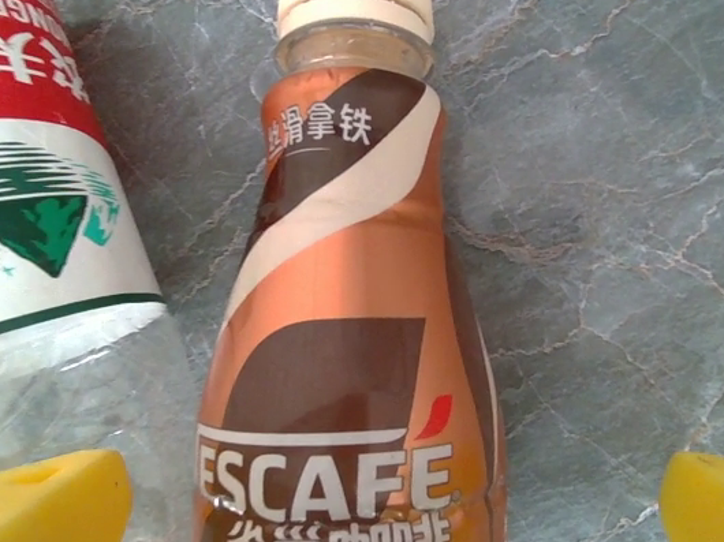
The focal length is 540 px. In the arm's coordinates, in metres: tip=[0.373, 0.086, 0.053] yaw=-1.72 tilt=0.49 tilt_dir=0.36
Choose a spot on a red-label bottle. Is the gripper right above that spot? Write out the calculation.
Red-label bottle: pixel (33, 159)
Where the gripper would land: (395, 476)
Offset right in the image ≈ -0.072 m
Offset up in the image ≈ 0.059 m
Image right, in the arm's axes = (cos(yaw), sin(yaw)) = (cos(-1.72), sin(-1.72)) = (-0.149, -0.989)
Image up, in the arm's axes = (-sin(yaw), cos(yaw)) = (0.989, -0.149)
Move = offset right × image right + offset up × image up = -0.072 × (-0.149, -0.989) + 0.059 × (0.989, -0.149) = (0.069, 0.062) m
New position = tip + move = (0.373, 0.086) + (0.069, 0.062) = (0.442, 0.148) m
Distance to move = √(0.069² + 0.062²) = 0.093 m
Lined up (within 0.02 m)? 0.093 ≥ 0.02, so no
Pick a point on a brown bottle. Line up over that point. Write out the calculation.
Brown bottle: pixel (349, 362)
Where the gripper would land: (395, 476)
Offset right in the image ≈ -0.004 m
Offset up in the image ≈ 0.023 m
Image right, in the arm's axes = (cos(yaw), sin(yaw)) = (cos(-1.72), sin(-1.72)) = (-0.149, -0.989)
Image up, in the arm's axes = (-sin(yaw), cos(yaw)) = (0.989, -0.149)
Move = offset right × image right + offset up × image up = -0.004 × (-0.149, -0.989) + 0.023 × (0.989, -0.149) = (0.023, 0.001) m
New position = tip + move = (0.373, 0.086) + (0.023, 0.001) = (0.396, 0.087) m
Distance to move = √(0.023² + 0.001²) = 0.023 m
Lined up already (within 0.02 m)? 0.023 ≥ 0.02, so no
